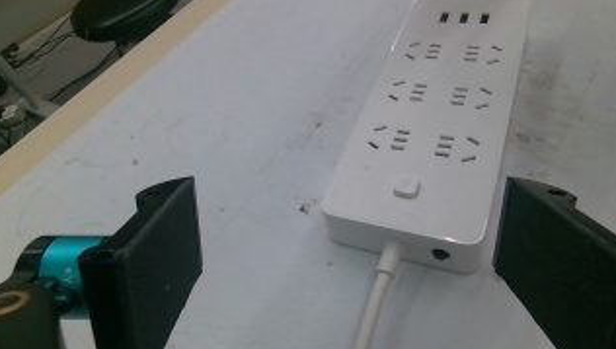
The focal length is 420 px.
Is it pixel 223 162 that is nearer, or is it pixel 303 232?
pixel 303 232

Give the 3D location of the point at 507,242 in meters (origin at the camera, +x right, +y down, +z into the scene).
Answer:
(0.051, 0.017, 0.106)

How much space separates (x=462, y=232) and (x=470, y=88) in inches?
4.13

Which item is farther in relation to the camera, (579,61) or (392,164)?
(579,61)

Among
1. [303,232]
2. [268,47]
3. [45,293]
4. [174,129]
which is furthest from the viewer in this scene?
[268,47]

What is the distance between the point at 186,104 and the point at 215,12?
17.1cm

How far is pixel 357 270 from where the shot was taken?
0.235 meters

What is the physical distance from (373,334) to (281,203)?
0.107 m

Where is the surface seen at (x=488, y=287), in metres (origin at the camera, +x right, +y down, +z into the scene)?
(0.092, 0.058, 0.212)

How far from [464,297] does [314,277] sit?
80 millimetres

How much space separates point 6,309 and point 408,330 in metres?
0.183

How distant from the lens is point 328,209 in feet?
0.747

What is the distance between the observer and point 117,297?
6.9cm

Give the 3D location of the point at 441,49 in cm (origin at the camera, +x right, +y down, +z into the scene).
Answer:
(9.1, -8.5, 29.4)

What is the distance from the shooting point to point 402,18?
380mm

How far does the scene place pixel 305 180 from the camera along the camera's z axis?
28.5 centimetres

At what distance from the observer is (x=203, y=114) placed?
0.358 metres

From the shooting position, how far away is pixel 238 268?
0.253m

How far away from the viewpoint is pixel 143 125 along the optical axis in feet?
1.204

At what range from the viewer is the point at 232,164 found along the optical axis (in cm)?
31.1

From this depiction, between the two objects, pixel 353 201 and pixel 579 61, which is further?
pixel 579 61

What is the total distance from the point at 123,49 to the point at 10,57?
50.23 inches

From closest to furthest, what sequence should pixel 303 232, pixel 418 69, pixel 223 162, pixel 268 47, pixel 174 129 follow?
1. pixel 303 232
2. pixel 418 69
3. pixel 223 162
4. pixel 174 129
5. pixel 268 47
